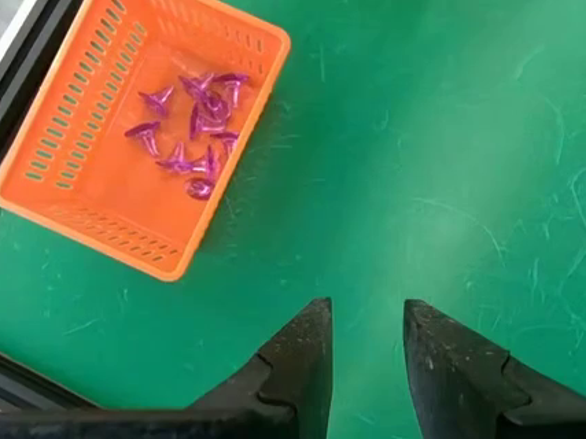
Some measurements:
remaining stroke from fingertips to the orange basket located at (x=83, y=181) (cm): 18.7
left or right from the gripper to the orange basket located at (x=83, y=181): left
